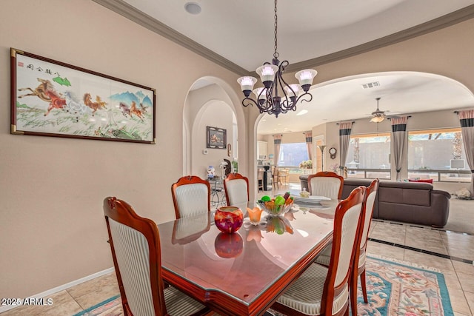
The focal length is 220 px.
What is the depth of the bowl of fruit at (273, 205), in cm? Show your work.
Opposite edges: (258, 203), (293, 198)
Actual size ≈ 28.0 cm
Apparent size = √((293 - 258)² + (203 - 198)²) = 35 px
Distance from the camera = focal length · actual size / apparent size = 220 · 28.0 / 35 = 176.0 cm
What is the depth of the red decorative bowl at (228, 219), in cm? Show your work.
Opposite edges: (214, 219), (243, 219)
Actual size ≈ 18.4 cm
Apparent size = 243 - 214 = 29 px
Distance from the camera = focal length · actual size / apparent size = 220 · 18.4 / 29 = 139.6 cm
